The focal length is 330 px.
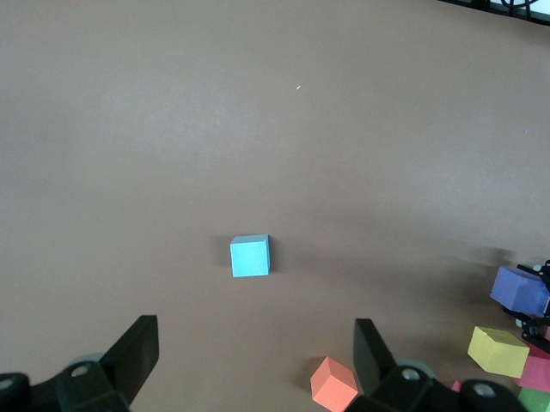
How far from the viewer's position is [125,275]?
640mm

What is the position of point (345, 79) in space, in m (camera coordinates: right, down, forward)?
(0.118, -0.228, 0.580)

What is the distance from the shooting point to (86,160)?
0.61 meters

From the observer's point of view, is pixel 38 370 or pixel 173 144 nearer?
pixel 173 144

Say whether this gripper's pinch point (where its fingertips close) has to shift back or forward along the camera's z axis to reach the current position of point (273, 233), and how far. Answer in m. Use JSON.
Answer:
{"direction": "forward", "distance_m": 0.456}

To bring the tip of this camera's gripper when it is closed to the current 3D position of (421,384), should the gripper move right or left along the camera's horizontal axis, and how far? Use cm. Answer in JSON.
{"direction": "right", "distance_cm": 5.4}

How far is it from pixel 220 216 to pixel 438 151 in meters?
0.41

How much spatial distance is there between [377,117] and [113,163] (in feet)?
1.60

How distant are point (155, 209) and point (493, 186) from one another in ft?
2.04

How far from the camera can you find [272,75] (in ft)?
1.91

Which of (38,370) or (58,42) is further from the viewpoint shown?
(38,370)

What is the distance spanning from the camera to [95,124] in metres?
0.60

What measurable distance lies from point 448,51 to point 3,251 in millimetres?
902

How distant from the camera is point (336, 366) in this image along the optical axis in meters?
0.64

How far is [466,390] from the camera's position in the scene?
98mm

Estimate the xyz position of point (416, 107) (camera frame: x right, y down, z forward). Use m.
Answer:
(0.244, -0.180, 0.583)

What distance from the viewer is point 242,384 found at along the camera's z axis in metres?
0.66

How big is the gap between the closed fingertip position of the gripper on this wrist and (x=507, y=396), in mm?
103

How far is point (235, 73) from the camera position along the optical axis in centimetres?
58.5

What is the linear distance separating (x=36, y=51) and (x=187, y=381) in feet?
2.23

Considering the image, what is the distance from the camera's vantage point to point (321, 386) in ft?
1.95

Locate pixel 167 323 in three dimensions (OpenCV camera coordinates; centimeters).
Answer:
(-21.7, 22.3, 65.0)

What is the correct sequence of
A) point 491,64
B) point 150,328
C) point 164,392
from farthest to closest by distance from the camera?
point 164,392 → point 491,64 → point 150,328

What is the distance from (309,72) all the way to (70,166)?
1.544 ft

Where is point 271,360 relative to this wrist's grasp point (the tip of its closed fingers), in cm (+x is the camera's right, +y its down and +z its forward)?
(-0.3, 23.5, 49.0)

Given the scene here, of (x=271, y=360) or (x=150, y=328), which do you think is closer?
(x=150, y=328)

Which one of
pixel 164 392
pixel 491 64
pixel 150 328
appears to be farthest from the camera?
pixel 164 392
